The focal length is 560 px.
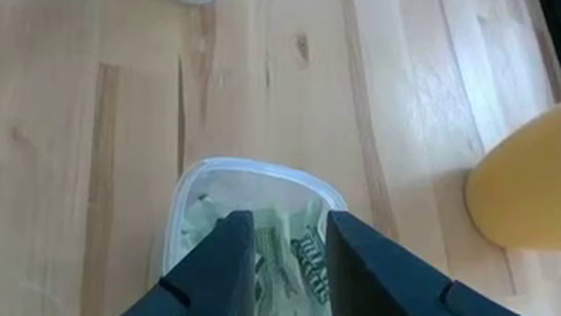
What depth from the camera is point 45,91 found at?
262 mm

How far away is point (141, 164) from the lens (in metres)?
0.273

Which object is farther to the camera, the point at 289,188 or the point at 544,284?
the point at 544,284

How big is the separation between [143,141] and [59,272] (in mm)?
76

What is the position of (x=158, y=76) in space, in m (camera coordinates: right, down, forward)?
(-0.066, -0.044, 0.297)

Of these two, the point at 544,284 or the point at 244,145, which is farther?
the point at 544,284

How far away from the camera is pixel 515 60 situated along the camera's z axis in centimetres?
47.8

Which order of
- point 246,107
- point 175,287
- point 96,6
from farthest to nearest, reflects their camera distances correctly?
point 246,107, point 96,6, point 175,287

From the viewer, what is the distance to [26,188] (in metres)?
0.241

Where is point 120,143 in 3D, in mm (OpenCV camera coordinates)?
(-79, -7, 272)

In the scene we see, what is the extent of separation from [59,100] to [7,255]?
78 mm

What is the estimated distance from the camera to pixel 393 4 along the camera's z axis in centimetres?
42.4

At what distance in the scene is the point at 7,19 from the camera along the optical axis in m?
0.264

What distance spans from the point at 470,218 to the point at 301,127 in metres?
0.134

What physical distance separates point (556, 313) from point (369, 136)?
0.576 feet

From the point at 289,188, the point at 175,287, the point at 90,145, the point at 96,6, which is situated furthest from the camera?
the point at 96,6

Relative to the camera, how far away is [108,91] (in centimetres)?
27.9

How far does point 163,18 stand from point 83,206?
0.121m

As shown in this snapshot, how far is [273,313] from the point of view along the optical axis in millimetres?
216

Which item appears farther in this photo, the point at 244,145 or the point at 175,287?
the point at 244,145

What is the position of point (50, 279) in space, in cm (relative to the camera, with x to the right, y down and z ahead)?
(-9.7, 5.1, 23.2)

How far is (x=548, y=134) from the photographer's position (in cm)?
32.3

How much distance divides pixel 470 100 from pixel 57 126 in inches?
11.84
